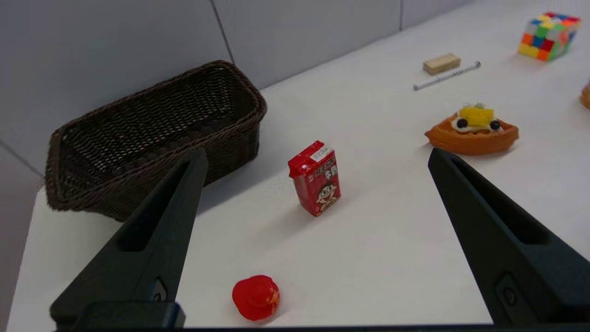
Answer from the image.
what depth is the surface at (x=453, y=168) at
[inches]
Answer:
4.0
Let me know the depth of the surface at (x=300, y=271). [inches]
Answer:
13.4
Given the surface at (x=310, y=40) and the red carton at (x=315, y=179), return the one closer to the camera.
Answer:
red carton at (x=315, y=179)
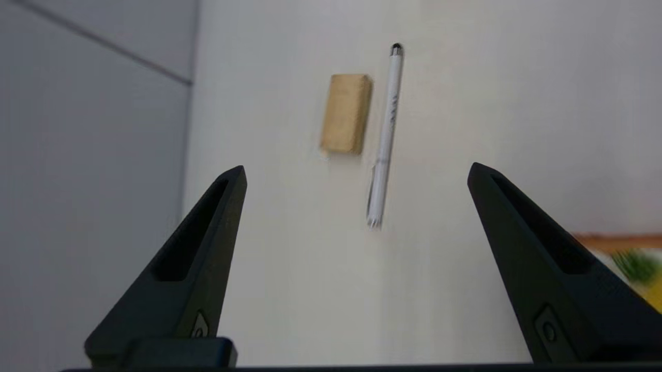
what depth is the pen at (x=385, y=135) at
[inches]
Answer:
10.4
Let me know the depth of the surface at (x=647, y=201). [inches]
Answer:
7.5
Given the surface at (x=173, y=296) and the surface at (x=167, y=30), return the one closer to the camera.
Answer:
surface at (x=173, y=296)
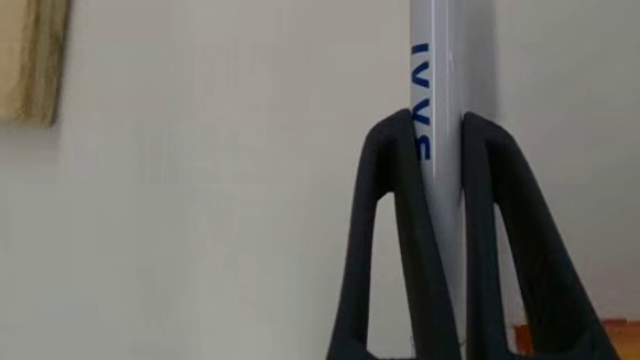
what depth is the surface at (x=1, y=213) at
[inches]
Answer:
8.1
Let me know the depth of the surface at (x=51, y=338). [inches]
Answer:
7.9
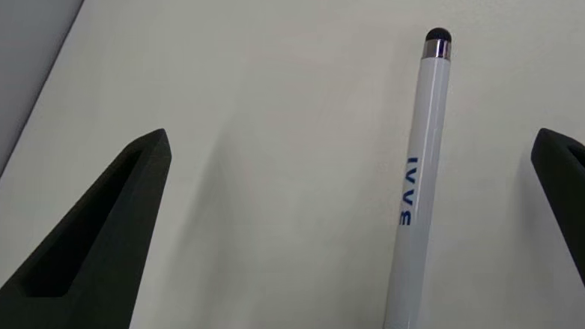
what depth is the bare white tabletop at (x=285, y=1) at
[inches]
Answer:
6.6
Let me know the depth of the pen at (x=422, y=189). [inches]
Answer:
5.6
